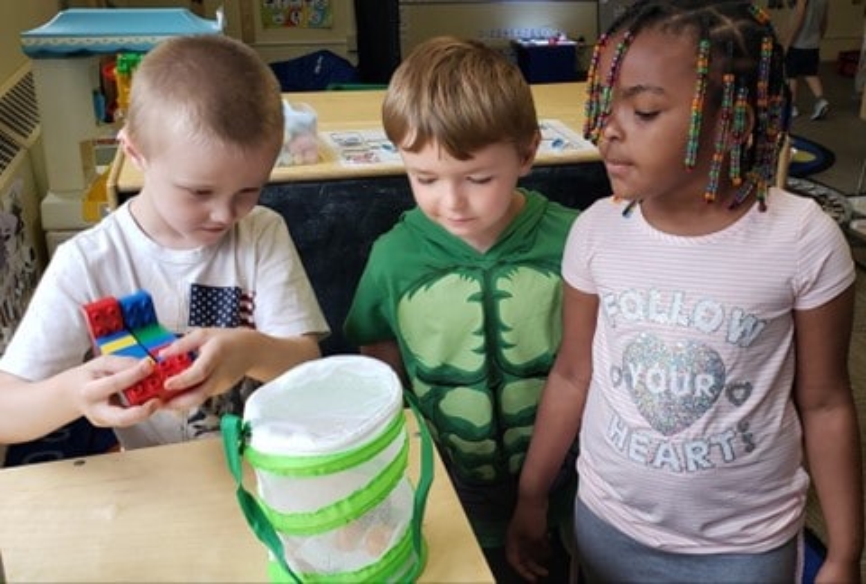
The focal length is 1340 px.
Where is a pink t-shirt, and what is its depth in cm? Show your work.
Position in the image: (700, 370)
Endpoints: (682, 550), (715, 233)
Size in the image = sqrt((715 - 682)^2 + (550 - 233)^2) = 319 px
Actual size: about 34.0 cm
Distance from the camera = focal length * actual size / size in the image = 1340 * 34.0 / 319 = 142.8 cm
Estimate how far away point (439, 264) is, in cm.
162.5
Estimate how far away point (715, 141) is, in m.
1.365
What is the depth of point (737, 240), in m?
1.390
